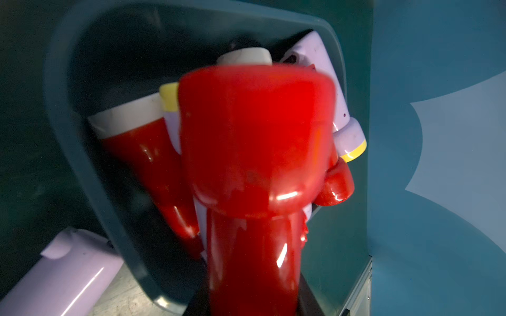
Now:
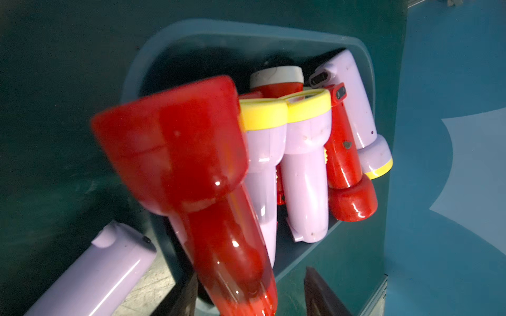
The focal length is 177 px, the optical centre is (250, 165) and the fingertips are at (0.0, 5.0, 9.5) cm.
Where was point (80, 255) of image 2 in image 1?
[29, 269]
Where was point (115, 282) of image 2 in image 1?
[74, 295]
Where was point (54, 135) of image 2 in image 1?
out of view
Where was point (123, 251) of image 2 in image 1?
[82, 260]
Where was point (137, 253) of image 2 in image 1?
[99, 261]
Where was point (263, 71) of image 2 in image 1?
[228, 54]
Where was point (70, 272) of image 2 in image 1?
[17, 291]
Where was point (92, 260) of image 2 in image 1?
[43, 274]
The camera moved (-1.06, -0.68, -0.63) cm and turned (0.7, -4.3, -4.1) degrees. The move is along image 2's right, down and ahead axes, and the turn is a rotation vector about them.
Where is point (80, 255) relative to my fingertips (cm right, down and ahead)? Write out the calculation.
In image 1: (29, 269)
Lens distortion: small
Without the rotation = (29, 269) rotated by (-0.7, 4.3, 4.1) degrees = (53, 249)
Shift in x = 53 - 80 = -27 px
Pixels from centre = 53 - 250 = -197 px
Depth = (focal length * move right - pixels from centre * move ahead) / shift = (177 * (-1.06) - (-197) * (-0.63)) / (-27) = (-187.62 - 124.11) / (-27) = -311.73 / (-27) = 11.5 cm
Right of the camera: about -11.1 cm
Down from the camera: about 5.5 cm
Offset = (right, down, depth) - fingertips = (-11.1, 5.5, 11.5) - (0.0, 5.0, 9.5) = (-11.1, 0.5, 2.0) cm
If I closed now, would that point be between the fingertips? no
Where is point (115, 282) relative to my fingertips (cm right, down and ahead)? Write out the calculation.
In image 1: (74, 295)
Lens distortion: small
Without the rotation = (74, 295) rotated by (-0.7, 4.3, 4.1) degrees = (89, 277)
Shift in x = 89 - 115 = -26 px
Pixels from centre = 89 - 250 = -161 px
Depth = (focal length * move right - pixels from centre * move ahead) / shift = (177 * (-1.06) - (-161) * (-0.63)) / (-26) = (-187.62 - 101.43) / (-26) = -289.05 / (-26) = 11.1 cm
Right of the camera: about -8.5 cm
Down from the camera: about 6.9 cm
Offset = (right, down, depth) - fingertips = (-8.5, 6.9, 11.1) - (0.0, 5.0, 9.5) = (-8.5, 1.9, 1.6) cm
If I closed now, would that point be between the fingertips? no
